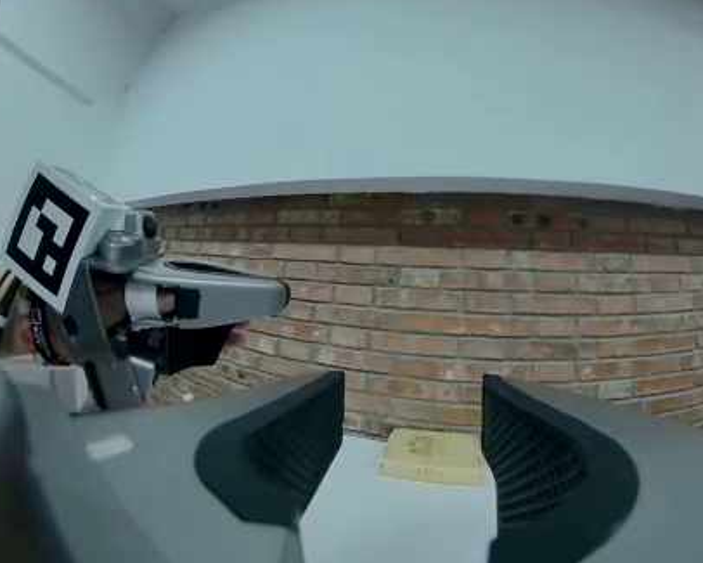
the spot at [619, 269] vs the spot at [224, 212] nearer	spot at [619, 269]
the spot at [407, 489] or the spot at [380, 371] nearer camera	spot at [407, 489]
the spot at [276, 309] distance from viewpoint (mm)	187
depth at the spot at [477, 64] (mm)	526
